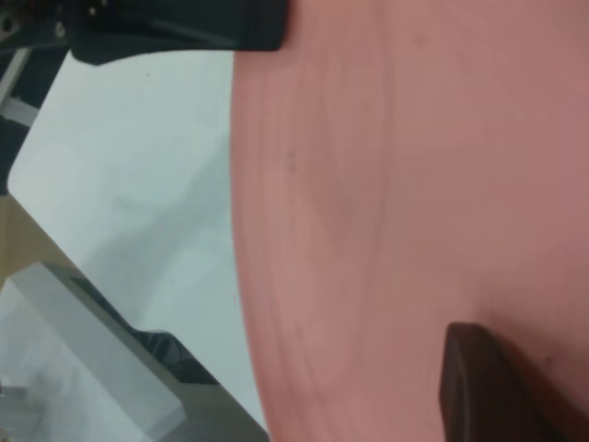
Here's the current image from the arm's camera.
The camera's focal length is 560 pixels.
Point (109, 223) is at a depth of 62 cm.
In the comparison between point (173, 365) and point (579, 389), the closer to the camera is point (579, 389).
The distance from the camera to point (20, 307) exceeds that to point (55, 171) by 70 cm.
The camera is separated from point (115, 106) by 67 cm.
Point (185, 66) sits 60 cm from the camera.
